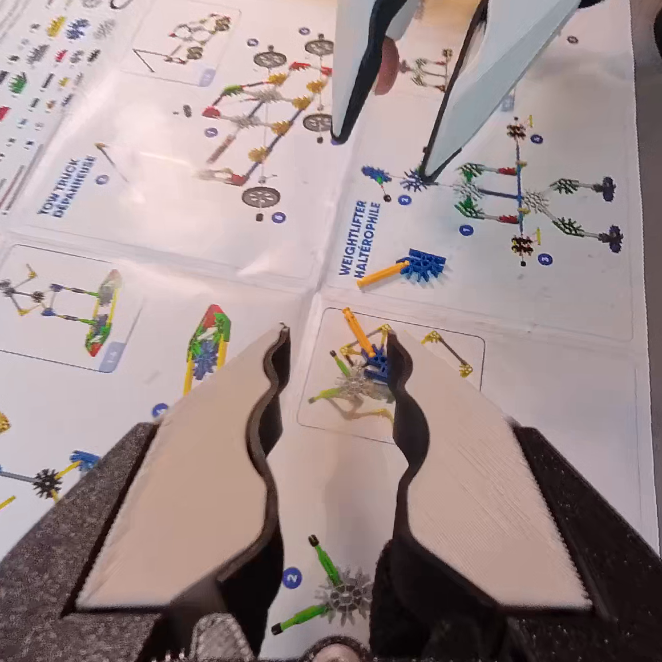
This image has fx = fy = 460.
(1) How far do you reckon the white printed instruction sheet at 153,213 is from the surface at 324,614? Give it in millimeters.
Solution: roughly 190mm
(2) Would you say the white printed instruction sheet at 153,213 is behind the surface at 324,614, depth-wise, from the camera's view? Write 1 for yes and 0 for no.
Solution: 1
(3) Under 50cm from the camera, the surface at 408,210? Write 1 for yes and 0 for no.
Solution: 1
